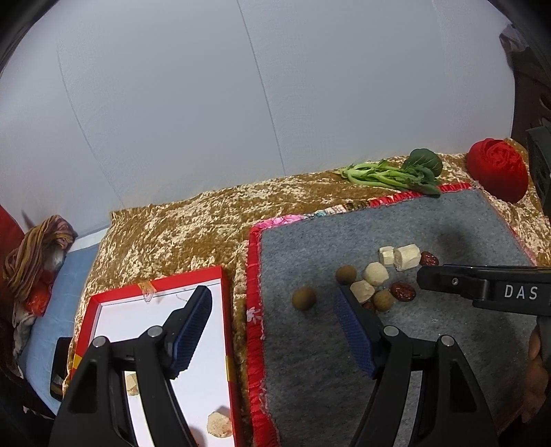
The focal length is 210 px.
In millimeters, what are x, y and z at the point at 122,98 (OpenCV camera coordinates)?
(-275, -244, 253)

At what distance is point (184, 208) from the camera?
1.252 ft

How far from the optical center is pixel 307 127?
13.13 inches

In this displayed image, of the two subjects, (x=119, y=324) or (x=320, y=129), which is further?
(x=320, y=129)

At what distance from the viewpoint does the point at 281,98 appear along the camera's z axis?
298mm

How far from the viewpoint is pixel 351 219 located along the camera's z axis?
273 mm

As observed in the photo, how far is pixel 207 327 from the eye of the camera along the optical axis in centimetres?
21.3

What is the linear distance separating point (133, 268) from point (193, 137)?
251 mm

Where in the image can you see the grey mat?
(476,338)

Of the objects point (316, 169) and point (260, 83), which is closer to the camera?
point (260, 83)

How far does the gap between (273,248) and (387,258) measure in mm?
138

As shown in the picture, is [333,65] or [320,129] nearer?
[333,65]

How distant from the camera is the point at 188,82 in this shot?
10.29 inches

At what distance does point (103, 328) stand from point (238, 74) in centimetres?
45.2

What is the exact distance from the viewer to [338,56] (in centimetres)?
24.3

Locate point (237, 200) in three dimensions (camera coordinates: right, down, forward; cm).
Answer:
(-6.1, -5.6, 35.9)

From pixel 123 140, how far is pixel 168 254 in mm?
249

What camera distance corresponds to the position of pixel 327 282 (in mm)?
222
